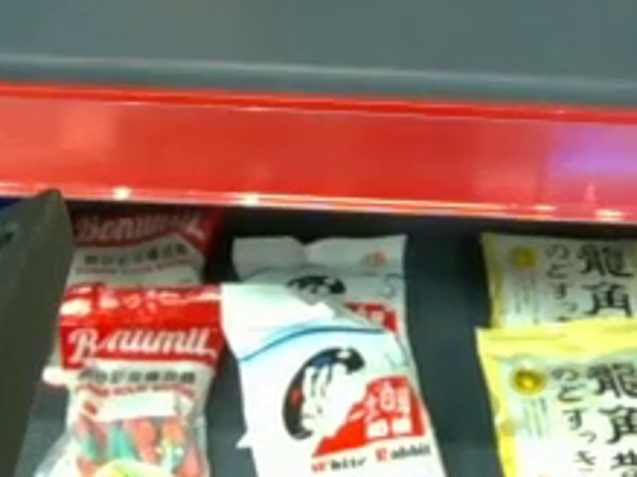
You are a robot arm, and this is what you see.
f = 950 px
### How much distance lies between the surface at <353, 367> and the surface at <82, 315>, point to point, in centimetres? Answer in JSON.
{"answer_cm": 19.5}

### depth of the surface at <402, 135>
Answer in centimetres. Answer in JSON.
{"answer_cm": 31.1}

### Could you estimate how far the surface at <391, 321> is from the camera, in centimetres? Answer in JSON.
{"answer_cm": 66.1}

